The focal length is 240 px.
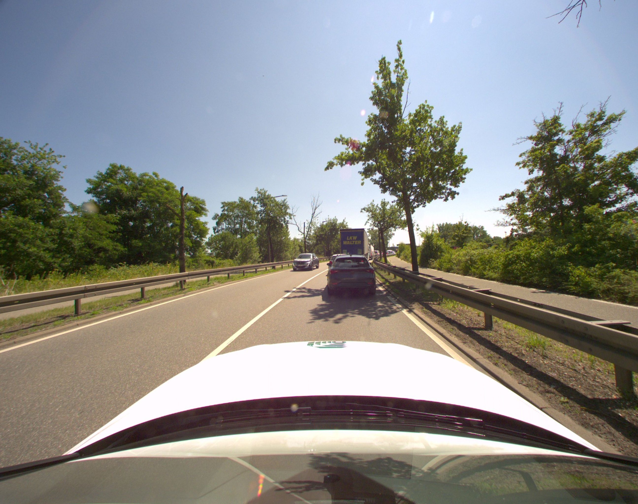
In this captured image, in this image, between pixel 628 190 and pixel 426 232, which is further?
pixel 426 232

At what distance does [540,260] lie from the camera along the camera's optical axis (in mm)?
7684

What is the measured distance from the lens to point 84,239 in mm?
18811

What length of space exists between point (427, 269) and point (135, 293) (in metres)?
16.2

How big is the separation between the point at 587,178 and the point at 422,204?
216 inches

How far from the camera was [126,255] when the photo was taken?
71.1ft

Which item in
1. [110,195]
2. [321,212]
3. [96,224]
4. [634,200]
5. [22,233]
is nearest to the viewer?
[634,200]

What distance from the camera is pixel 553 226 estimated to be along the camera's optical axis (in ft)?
32.0

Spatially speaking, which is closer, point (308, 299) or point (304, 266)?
point (308, 299)

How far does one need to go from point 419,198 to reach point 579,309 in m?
7.59

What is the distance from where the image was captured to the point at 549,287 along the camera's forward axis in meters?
7.21

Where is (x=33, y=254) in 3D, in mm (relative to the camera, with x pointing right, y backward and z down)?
(-17306, -14261, 214)

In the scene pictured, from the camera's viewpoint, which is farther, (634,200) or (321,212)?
(321,212)

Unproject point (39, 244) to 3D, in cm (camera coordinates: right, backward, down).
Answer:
(-1810, -1519, -35)

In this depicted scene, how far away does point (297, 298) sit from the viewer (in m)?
8.01

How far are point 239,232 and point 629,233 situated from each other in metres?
47.1

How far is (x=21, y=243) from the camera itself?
13.5 metres

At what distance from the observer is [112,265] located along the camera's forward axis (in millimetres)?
20848

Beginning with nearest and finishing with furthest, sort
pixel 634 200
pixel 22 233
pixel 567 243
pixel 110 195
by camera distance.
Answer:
pixel 567 243 → pixel 634 200 → pixel 22 233 → pixel 110 195

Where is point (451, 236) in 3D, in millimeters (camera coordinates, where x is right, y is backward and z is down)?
(13284, -24743, -1472)

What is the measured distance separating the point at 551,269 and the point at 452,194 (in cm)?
459

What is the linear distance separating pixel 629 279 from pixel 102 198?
35850 mm

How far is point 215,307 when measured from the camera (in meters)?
6.76
